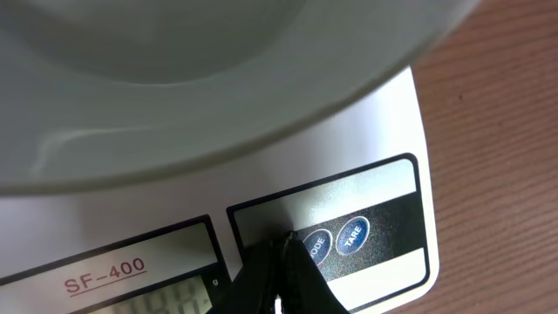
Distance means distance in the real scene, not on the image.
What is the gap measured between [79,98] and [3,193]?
31 millimetres

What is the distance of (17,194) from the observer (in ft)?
0.25

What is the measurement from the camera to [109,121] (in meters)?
0.08

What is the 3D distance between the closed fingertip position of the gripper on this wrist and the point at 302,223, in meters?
0.01

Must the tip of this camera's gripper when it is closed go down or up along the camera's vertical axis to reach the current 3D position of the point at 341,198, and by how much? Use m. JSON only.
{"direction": "up", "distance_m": 0.020}

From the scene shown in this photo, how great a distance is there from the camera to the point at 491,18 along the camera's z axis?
0.413 feet

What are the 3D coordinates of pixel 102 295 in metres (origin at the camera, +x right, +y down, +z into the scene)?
(-0.055, 0.042, 0.085)

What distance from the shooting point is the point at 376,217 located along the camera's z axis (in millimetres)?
101

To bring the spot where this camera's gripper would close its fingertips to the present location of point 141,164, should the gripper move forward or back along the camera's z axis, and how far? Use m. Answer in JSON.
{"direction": "back", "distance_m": 0.018}

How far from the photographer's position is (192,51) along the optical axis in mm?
93

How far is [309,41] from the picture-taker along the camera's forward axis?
97 mm

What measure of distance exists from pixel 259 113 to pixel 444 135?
0.290ft

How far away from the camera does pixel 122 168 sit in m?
0.08

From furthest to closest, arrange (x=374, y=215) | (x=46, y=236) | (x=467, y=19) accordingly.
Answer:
1. (x=467, y=19)
2. (x=374, y=215)
3. (x=46, y=236)

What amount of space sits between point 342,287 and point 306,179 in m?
0.04

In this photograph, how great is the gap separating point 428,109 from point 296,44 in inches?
2.64

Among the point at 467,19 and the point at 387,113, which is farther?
the point at 467,19

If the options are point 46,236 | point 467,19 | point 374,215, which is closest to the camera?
point 46,236

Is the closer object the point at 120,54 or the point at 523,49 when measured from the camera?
the point at 120,54

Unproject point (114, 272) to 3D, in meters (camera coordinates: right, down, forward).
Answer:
(-0.051, 0.035, 0.085)

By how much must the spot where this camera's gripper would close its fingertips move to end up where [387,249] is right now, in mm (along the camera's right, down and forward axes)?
(40, 1, 9)

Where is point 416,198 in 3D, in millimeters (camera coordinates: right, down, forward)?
(49, 15, 103)

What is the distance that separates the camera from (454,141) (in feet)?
0.42

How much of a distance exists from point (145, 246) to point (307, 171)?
0.181ft

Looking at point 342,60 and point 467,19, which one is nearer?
point 342,60

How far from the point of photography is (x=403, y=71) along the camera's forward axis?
0.10m
